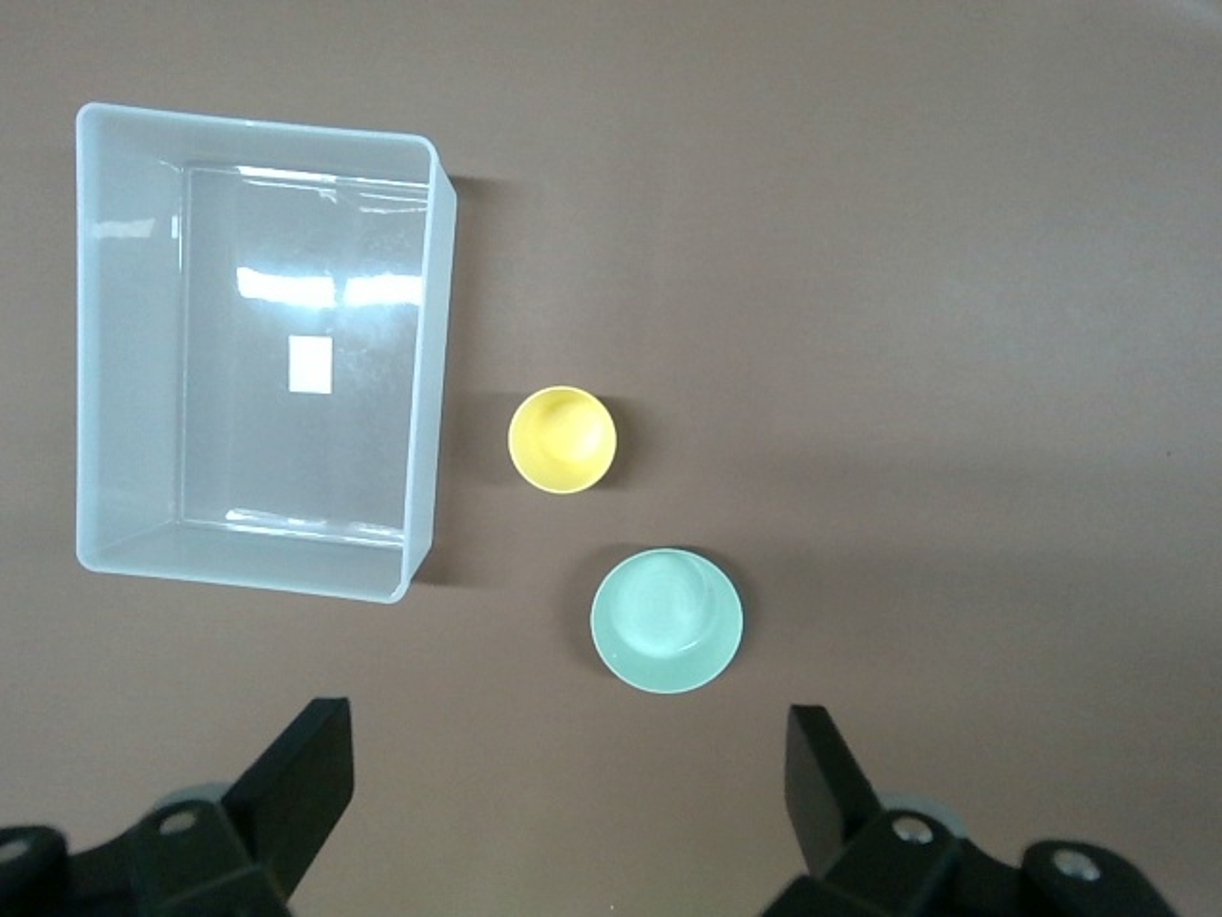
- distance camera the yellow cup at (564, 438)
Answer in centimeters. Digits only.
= 60.8
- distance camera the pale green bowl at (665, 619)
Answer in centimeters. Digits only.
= 63.0
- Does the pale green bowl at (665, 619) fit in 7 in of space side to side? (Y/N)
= Y
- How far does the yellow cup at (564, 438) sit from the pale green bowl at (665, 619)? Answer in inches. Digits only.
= 7.0
